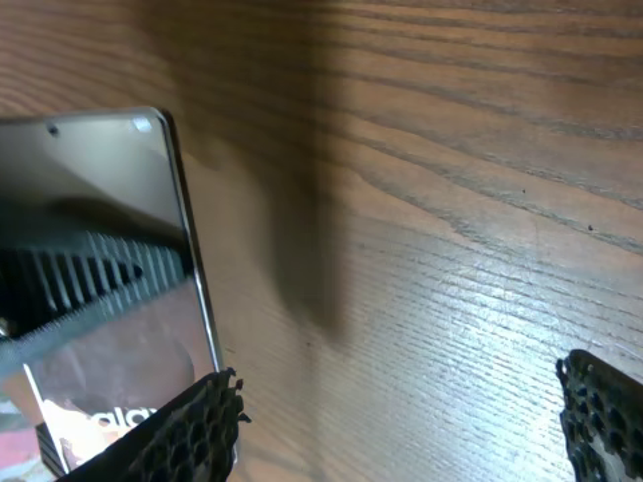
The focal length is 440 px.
Along the gripper's pointing direction, the phone at (89, 260) lies ahead of the fingertips by 6.1 cm.
Compared with the fingertips, the phone at (89, 260) sits off to the side by 10.2 cm to the left.
To bring the jaws onto the phone at (89, 260) vertically in the wrist view, the gripper should travel 0.2 cm up.
